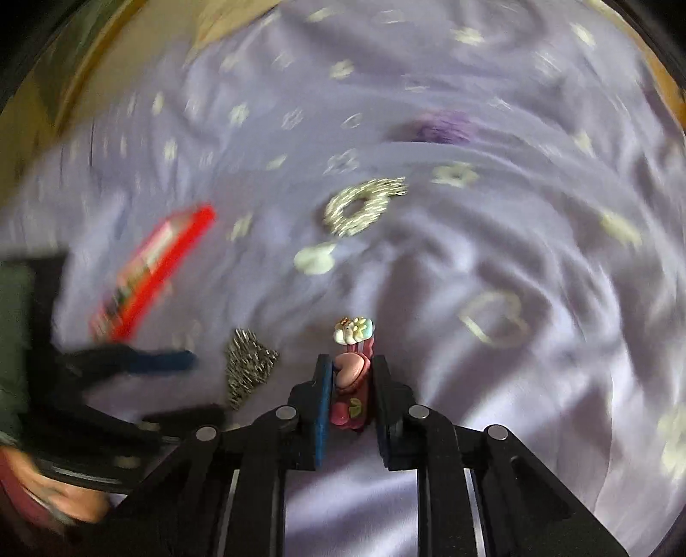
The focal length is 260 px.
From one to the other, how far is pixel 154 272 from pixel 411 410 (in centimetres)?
36.9

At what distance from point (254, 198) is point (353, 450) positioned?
0.333 metres

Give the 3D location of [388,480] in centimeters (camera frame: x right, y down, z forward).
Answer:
(1.6, 7.7, 8.8)

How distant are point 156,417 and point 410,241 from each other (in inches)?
7.53

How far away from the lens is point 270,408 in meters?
0.130

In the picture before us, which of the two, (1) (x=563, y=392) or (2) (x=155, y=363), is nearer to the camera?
(1) (x=563, y=392)

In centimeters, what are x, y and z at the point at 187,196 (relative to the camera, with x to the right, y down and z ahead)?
(-37.8, -22.8, 50.6)

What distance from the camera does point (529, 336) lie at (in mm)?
101

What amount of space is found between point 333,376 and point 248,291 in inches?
5.10

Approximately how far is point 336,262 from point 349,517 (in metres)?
0.162

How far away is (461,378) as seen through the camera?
3.83 inches

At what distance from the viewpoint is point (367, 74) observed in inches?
14.01

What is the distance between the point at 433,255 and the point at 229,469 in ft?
0.513

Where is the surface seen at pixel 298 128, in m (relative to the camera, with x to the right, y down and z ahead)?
(-0.095, -0.313, 0.423)

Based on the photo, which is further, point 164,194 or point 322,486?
point 164,194

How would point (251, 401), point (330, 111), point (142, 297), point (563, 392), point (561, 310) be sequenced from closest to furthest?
point (563, 392), point (561, 310), point (251, 401), point (142, 297), point (330, 111)

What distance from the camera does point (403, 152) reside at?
0.263 m

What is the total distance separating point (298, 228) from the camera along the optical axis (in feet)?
0.787

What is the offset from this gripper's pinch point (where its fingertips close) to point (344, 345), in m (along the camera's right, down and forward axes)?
(-0.004, -0.008, 0.013)

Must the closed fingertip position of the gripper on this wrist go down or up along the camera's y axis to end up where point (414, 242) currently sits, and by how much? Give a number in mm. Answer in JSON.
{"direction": "up", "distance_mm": 71}

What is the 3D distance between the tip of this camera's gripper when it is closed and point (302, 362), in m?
0.033

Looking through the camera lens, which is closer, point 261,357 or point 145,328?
point 261,357

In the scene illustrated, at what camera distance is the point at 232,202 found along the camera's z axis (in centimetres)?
36.5

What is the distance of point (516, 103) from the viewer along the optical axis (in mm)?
275

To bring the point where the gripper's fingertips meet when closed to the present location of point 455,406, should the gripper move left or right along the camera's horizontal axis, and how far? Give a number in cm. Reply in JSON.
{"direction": "right", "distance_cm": 4.1}

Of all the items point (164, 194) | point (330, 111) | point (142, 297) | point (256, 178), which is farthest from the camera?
point (164, 194)

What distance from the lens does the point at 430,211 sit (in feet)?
0.595
